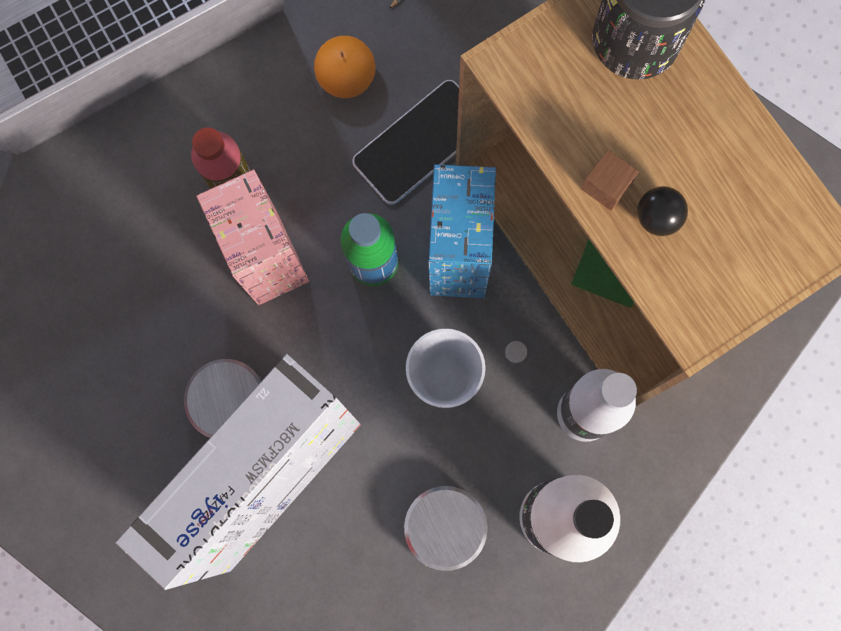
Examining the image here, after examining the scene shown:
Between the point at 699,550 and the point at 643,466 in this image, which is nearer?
the point at 643,466

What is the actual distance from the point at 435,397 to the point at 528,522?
0.641 ft

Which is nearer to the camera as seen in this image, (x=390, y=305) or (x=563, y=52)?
(x=563, y=52)

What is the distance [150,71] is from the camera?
1201 millimetres

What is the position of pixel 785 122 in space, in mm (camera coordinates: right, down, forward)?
(405, -214, 1246)

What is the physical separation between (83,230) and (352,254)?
32.9 cm

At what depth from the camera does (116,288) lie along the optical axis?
122.7 centimetres

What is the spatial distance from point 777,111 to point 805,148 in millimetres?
52

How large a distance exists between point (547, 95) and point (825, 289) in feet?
1.507

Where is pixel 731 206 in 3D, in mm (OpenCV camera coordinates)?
(254, -89, 917)

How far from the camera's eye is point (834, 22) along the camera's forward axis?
2.114 m

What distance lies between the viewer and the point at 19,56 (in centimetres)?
126.2

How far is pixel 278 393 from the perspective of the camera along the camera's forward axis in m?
0.918

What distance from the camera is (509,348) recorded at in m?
1.206

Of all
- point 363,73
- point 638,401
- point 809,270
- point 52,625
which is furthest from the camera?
point 52,625

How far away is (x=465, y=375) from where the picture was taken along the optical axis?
1.200 meters

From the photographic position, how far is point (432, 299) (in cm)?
121.9
